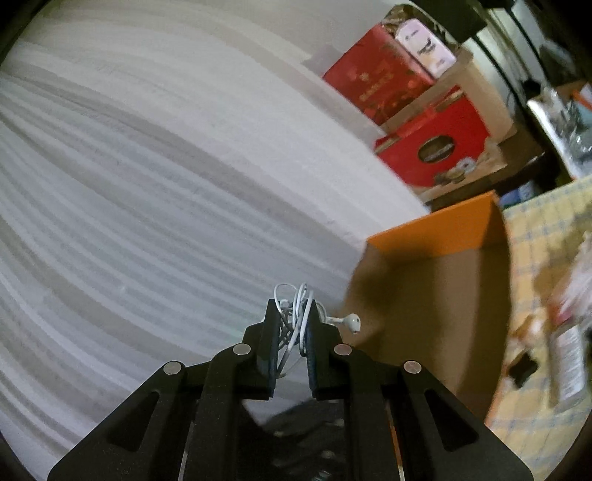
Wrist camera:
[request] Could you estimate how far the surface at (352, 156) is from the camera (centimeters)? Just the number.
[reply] 44.1
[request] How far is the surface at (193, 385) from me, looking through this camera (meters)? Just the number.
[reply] 0.065
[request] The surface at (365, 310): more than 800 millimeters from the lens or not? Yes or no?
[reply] No.
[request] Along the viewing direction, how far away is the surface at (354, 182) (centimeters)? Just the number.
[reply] 43.3
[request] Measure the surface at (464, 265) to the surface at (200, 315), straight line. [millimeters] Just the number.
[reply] 470
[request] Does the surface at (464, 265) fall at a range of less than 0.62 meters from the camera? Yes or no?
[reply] Yes.
